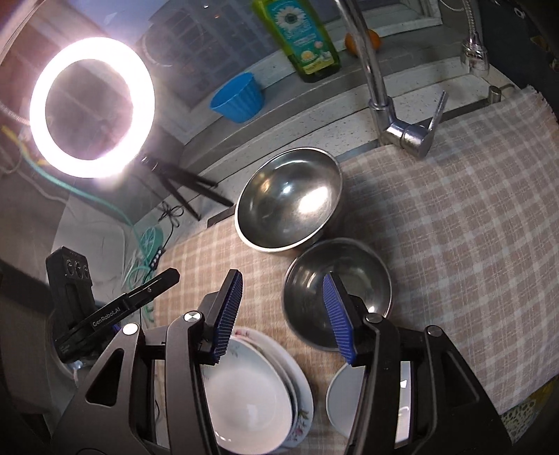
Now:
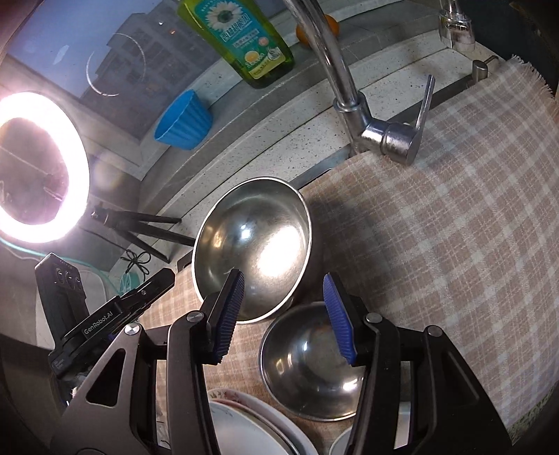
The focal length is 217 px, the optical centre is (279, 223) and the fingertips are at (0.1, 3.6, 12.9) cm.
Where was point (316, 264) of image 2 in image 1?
[337, 221]
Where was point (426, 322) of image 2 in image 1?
[422, 282]
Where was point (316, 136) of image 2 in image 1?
[349, 130]
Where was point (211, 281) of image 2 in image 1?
[252, 219]
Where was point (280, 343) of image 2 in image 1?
[302, 276]
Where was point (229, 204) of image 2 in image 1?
[276, 165]
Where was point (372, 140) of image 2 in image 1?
[394, 135]
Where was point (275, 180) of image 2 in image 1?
[318, 150]
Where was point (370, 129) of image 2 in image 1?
[394, 126]
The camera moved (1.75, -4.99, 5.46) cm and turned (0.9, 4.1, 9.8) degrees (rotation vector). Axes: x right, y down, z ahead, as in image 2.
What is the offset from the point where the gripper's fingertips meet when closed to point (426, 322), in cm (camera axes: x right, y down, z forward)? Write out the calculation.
Match in image 1: (422, 282)
Lens distortion: too large to triangulate
Depth ≈ 14.8 cm
Right of the camera ≈ 13.3 cm
Down from the camera ≈ 9.0 cm
Offset = (right, down, depth) - fingertips = (13.3, 9.0, 14.8) - (0.1, 3.6, 12.9) = (13.2, 5.4, 1.9) cm
Between the fingers? no
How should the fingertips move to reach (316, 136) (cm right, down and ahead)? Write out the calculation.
Match in image 1: (349, 130)
Lens distortion: too large to triangulate
Depth ≈ 32.2 cm
Right of the camera ≈ 5.8 cm
Down from the camera ≈ -13.7 cm
Offset = (right, down, depth) - fingertips = (5.8, -13.7, 32.2) - (0.1, 3.6, 12.9) = (5.7, -17.3, 19.3) cm
Between the fingers? no
